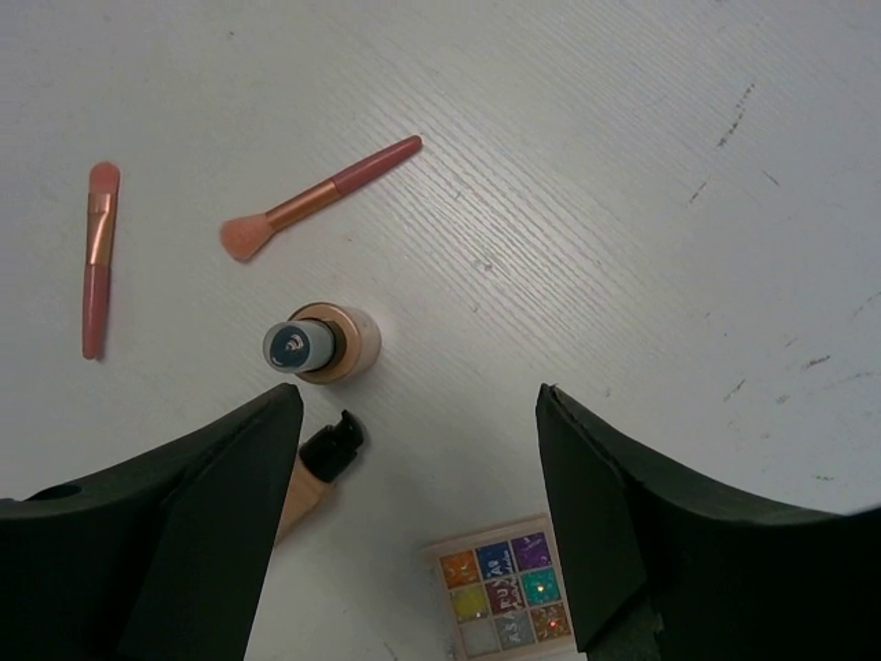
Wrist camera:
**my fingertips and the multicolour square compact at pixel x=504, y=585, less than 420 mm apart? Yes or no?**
yes

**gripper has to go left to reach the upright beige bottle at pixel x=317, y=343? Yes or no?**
yes

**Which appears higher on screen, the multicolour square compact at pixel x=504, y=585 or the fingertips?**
the fingertips

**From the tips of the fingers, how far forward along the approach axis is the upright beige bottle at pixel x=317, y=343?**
1.7 in

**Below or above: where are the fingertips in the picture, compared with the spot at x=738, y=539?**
above

